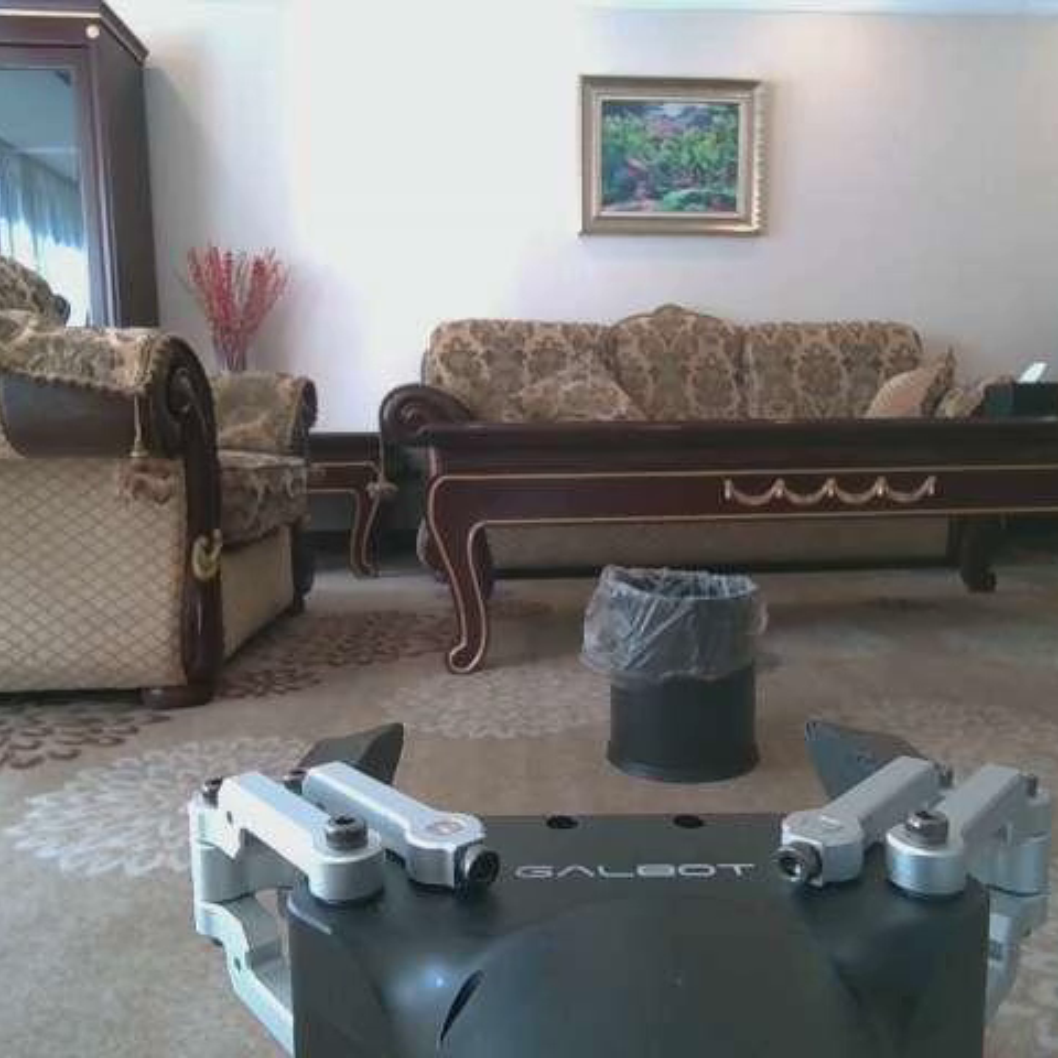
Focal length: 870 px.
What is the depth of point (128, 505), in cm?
150.5
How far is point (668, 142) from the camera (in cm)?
371.3
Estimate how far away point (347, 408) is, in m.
3.760
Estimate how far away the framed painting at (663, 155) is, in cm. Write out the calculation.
True span ≈ 79.4 cm
Opposite edges: (581, 154), (764, 157)
Span in pixels = √((764 − 581)² + (157 − 154)²) = 183 px
Depth = focal length × true span ÷ span in pixels = 870 × 79.4 ÷ 183 = 377.5 cm
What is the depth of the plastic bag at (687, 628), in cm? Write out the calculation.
True span ≈ 25.3 cm
Opposite edges: (586, 624), (762, 631)
Span in pixels = √((762 − 586)² + (631 − 624)²) = 176 px
Depth = focal length × true span ÷ span in pixels = 870 × 25.3 ÷ 176 = 125.1 cm
